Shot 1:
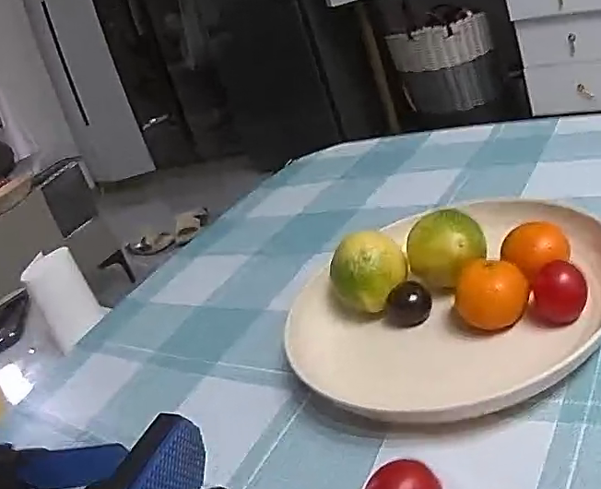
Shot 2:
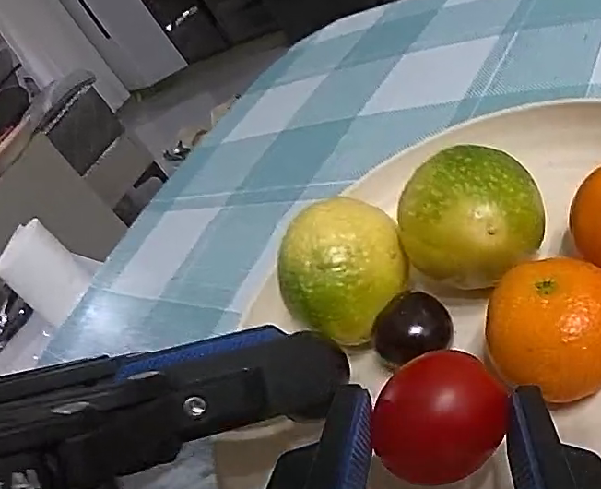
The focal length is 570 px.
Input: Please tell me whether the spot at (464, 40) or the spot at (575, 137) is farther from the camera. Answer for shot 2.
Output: the spot at (464, 40)
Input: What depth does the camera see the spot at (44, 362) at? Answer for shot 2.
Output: roughly 0.39 meters
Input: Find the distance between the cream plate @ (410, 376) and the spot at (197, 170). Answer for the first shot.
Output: roughly 2.63 meters
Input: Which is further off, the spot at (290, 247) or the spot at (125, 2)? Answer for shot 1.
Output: the spot at (125, 2)
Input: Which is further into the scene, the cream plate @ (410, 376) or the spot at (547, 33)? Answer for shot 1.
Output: the spot at (547, 33)
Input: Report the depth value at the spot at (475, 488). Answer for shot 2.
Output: roughly 0.14 meters
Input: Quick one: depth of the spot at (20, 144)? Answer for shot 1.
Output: roughly 3.03 meters
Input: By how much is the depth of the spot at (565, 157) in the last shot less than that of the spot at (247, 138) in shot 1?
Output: 2.17 meters
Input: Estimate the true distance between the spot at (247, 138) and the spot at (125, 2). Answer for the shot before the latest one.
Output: roughly 0.97 meters
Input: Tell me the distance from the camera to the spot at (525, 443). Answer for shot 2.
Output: roughly 0.09 meters
